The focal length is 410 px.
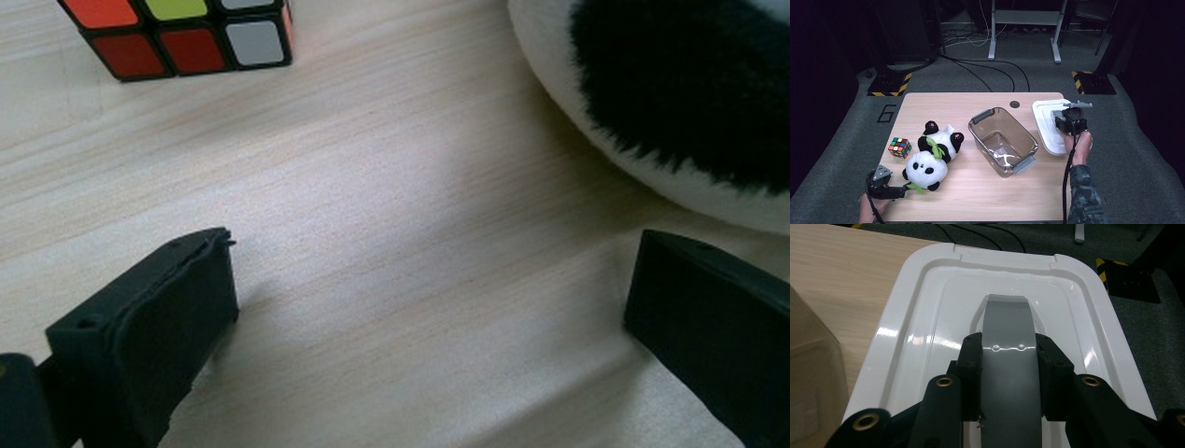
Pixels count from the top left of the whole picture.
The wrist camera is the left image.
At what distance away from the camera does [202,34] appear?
0.117 m

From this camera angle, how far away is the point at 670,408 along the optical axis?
0.287 ft

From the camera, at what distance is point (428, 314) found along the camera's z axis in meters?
0.097

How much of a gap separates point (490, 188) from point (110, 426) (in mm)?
94

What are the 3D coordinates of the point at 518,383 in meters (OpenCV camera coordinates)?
(0.028, 0.035, 0.090)

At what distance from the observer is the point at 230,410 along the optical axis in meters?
0.087

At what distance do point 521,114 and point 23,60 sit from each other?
164mm

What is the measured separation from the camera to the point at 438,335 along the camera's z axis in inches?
3.72

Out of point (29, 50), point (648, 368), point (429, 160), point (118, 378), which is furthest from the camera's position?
point (29, 50)

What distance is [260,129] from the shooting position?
0.121m

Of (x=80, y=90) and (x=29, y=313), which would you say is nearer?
(x=29, y=313)

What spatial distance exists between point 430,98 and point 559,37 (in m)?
0.054

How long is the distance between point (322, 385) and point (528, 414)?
45mm

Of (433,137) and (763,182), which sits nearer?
(763,182)

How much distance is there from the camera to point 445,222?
0.351 feet

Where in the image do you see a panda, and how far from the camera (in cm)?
(671, 103), 5.4 cm

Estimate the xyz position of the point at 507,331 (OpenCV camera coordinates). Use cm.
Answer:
(2.6, 2.5, 9.5)

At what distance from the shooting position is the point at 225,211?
10.9 cm
